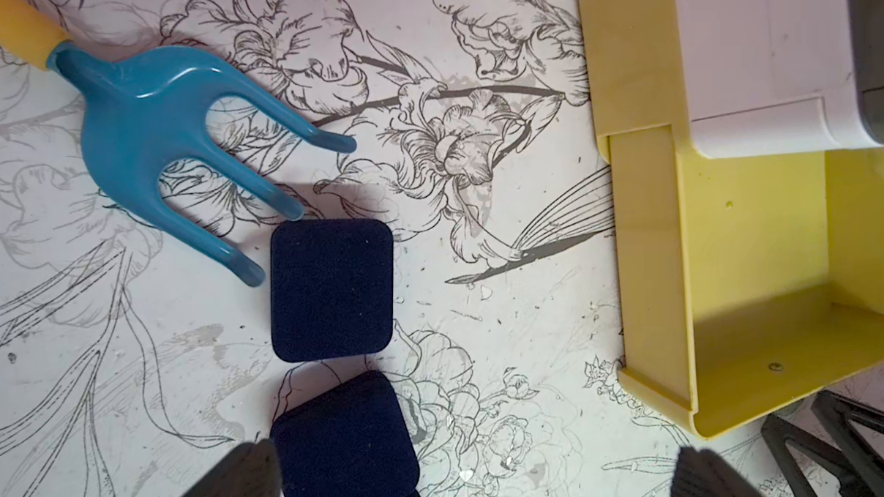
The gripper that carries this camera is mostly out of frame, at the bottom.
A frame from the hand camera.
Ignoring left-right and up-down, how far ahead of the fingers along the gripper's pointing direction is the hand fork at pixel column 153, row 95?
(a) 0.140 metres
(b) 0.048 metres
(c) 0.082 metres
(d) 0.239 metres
(a)
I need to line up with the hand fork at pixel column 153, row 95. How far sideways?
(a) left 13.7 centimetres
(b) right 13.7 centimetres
(a)
